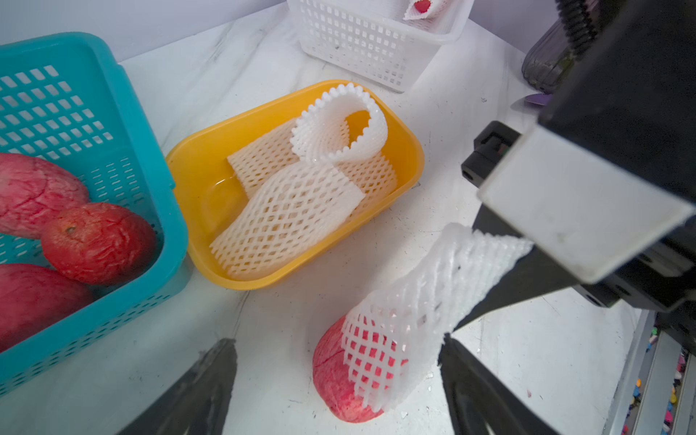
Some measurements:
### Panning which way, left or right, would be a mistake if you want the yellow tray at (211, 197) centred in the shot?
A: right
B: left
A

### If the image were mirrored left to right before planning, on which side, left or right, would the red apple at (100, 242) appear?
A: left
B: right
B

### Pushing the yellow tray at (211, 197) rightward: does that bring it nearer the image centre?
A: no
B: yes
B

